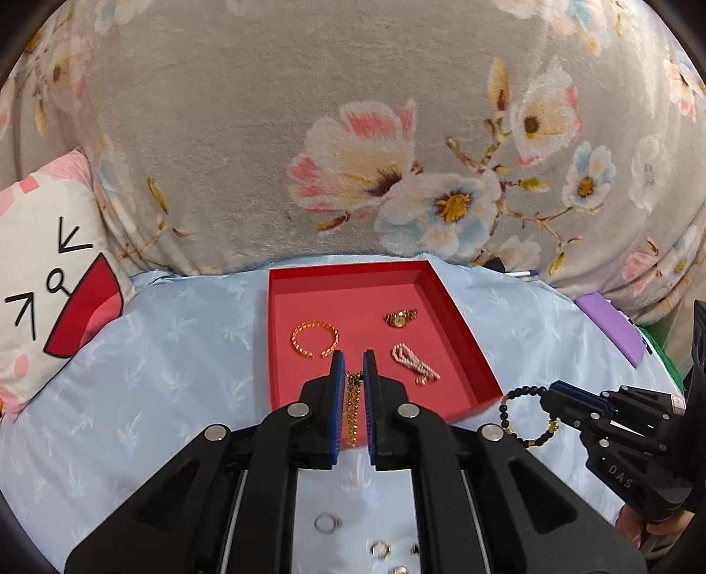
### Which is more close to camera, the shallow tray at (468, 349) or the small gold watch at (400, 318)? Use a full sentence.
Between the shallow tray at (468, 349) and the small gold watch at (400, 318), the one closer to the camera is the shallow tray.

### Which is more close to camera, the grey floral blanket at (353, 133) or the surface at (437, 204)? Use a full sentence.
Between the grey floral blanket at (353, 133) and the surface at (437, 204), the one closer to the camera is the grey floral blanket at (353, 133).

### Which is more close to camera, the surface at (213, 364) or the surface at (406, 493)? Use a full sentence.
Between the surface at (213, 364) and the surface at (406, 493), the one closer to the camera is the surface at (406, 493).

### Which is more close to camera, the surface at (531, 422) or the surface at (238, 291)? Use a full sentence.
Between the surface at (531, 422) and the surface at (238, 291), the one closer to the camera is the surface at (531, 422).

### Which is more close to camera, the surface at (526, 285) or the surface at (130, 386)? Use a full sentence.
Between the surface at (526, 285) and the surface at (130, 386), the one closer to the camera is the surface at (130, 386).

